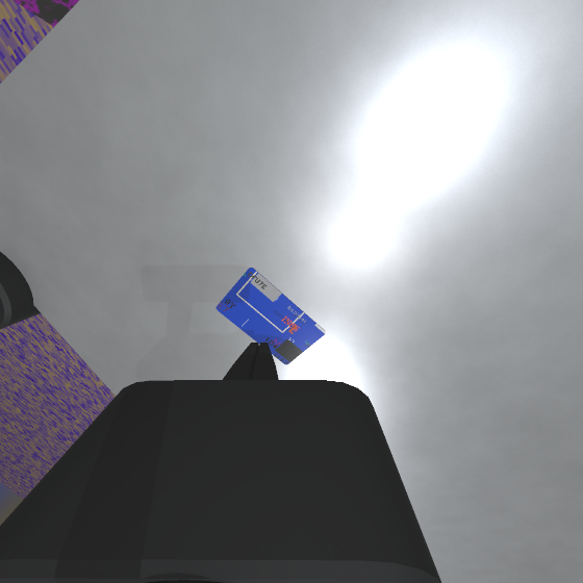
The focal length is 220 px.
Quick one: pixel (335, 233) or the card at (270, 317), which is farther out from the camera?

The card at (270, 317) is farther.

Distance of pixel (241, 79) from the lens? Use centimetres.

Roughly 13.0 cm.

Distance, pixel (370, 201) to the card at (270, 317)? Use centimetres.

11.8 cm

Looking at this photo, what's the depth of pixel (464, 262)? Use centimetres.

Somewhere near 15.3 cm.

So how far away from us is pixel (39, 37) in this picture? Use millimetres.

883 mm from the camera.

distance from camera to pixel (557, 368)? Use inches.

6.9 in, roughly.

